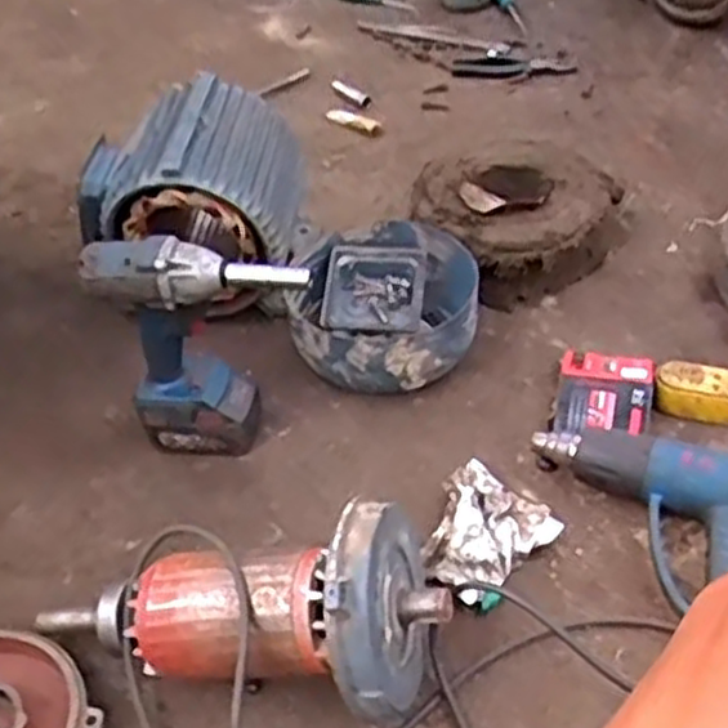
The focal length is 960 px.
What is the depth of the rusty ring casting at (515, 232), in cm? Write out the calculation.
Edges: (410, 216), (621, 216)
Actual size parallel to the image plane: about 27.7 cm
Size in pixels = 621 - 410 = 211 px
Depth = focal length * actual size / size in pixels = 960 * 27.7 / 211 = 126.0 cm
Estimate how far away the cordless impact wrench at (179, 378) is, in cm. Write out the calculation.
Edges: (79, 276), (308, 276)
Actual size parallel to the image plane: about 23.3 cm
Size in pixels = 308 - 79 = 229 px
Depth = focal length * actual size / size in pixels = 960 * 23.3 / 229 = 97.7 cm
